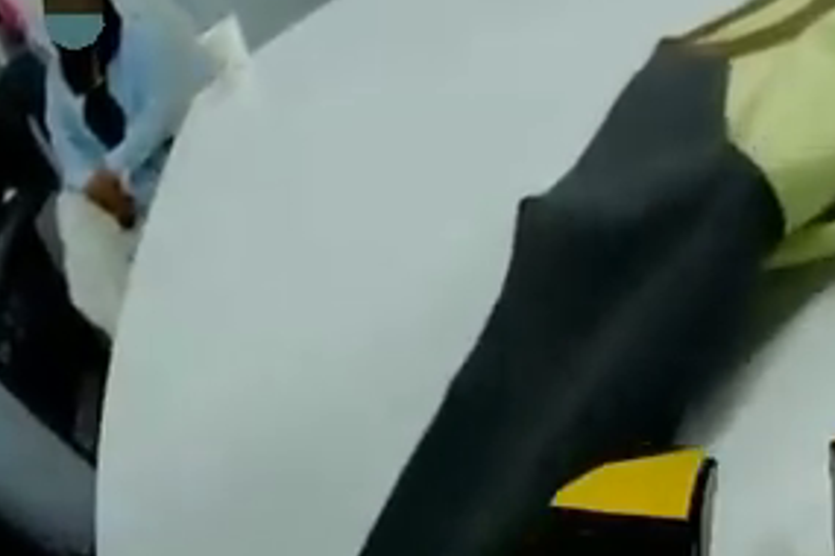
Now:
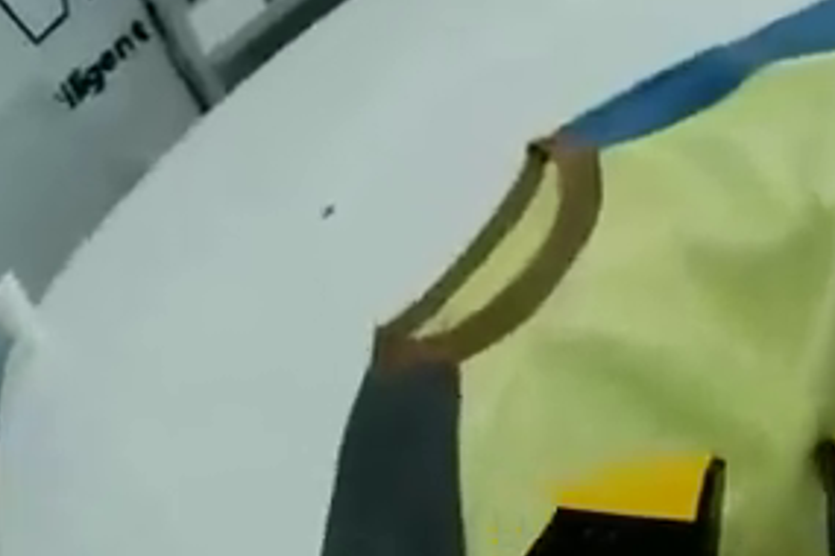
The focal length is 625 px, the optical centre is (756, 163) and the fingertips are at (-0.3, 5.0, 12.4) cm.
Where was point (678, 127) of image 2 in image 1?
out of view
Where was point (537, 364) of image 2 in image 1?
[785, 72]
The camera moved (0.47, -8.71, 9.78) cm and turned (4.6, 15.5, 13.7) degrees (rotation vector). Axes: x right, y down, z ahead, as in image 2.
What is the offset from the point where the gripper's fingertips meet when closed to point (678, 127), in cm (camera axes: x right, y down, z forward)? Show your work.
In image 1: out of view, so can't triangulate
Depth ≈ 27.5 cm
Right of the camera = (x - centre x) * depth / focal length = (678 - 756) * 27.5 / 625 = -3.4 cm
Down from the camera = (y - centre y) * depth / focal length = (127 - 163) * 27.5 / 625 = -1.6 cm
From the fingertips = (right, down, depth) - fingertips = (-3.4, -1.6, 27.5) - (-0.3, 5.0, 12.4) = (-3.1, -6.6, 15.1) cm
Between the fingers? no
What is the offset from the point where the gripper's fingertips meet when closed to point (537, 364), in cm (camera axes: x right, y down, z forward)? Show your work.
In image 1: (785, 72)
Lens distortion: too large to triangulate
Depth ≈ 17.0 cm
Right of the camera ≈ -6.5 cm
Down from the camera ≈ 5.9 cm
From the fingertips = (right, down, depth) - fingertips = (-6.5, 5.9, 17.0) - (-0.3, 5.0, 12.4) = (-6.2, 0.9, 4.6) cm
Between the fingers? no
